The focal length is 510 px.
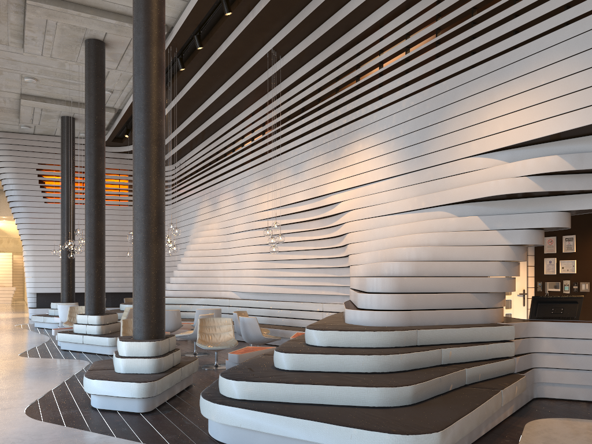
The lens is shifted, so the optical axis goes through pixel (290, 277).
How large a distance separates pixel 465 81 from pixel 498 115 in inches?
28.7

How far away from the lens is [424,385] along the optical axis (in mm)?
4350

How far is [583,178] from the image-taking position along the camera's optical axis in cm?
531

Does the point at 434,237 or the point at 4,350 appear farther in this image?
the point at 4,350

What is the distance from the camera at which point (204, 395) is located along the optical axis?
15.1 feet

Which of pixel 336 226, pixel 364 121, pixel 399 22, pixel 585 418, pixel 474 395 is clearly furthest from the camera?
pixel 336 226

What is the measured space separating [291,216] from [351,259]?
247cm

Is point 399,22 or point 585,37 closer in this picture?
point 585,37

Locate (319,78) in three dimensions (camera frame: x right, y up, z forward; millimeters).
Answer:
(543, 3611, 9259)

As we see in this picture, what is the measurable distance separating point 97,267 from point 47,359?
1949 mm

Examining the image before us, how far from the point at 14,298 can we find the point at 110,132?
71.9 ft

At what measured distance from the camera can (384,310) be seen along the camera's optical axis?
5561 mm

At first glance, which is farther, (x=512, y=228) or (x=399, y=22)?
(x=399, y=22)

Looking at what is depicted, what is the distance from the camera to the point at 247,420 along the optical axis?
412 centimetres

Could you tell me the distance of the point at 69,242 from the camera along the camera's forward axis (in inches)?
431

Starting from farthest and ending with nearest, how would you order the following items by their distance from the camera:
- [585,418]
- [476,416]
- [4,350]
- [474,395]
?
[4,350] > [585,418] > [474,395] > [476,416]

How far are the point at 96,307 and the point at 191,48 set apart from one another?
18.2 feet

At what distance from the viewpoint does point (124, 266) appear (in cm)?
1835

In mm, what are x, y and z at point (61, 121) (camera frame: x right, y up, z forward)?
(-6503, 4424, 14505)

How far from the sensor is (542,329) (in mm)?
5964

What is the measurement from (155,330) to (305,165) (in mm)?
4848

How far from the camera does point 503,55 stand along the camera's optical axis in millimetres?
5678

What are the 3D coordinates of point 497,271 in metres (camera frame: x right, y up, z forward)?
(2.37, 0.07, 5.82)
